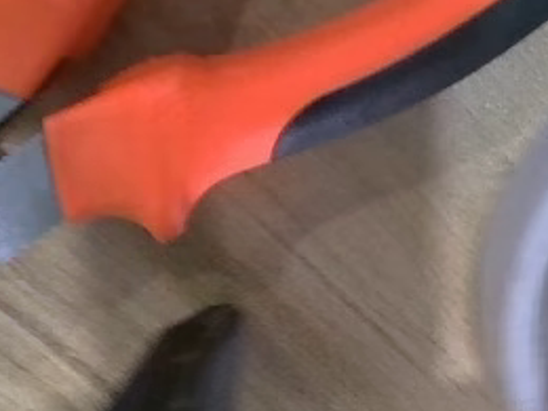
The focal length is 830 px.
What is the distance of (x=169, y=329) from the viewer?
116mm

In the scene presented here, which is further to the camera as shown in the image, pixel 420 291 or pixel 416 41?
pixel 420 291

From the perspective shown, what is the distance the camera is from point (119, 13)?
0.376 feet

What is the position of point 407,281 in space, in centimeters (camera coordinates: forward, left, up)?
(12.1, -2.0, -1.1)

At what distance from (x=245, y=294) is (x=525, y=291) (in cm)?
4.0

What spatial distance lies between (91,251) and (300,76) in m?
0.04

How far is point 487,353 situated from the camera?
0.405 feet

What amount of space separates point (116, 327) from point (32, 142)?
31 millimetres

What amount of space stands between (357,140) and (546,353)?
40 millimetres

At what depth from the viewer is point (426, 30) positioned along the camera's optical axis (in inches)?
3.93

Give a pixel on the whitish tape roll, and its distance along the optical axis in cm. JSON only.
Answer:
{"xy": [525, 251], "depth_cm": 11.2}

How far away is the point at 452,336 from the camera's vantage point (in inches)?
4.84

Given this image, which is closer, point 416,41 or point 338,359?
point 416,41

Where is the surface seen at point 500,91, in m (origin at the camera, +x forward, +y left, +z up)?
(0.116, -0.032, 0.016)

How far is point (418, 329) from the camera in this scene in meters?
0.12

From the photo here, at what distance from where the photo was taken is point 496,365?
123 mm

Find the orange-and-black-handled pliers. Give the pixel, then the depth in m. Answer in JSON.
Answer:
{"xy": [146, 102], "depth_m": 0.100}

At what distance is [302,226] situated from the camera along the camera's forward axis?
11.9cm
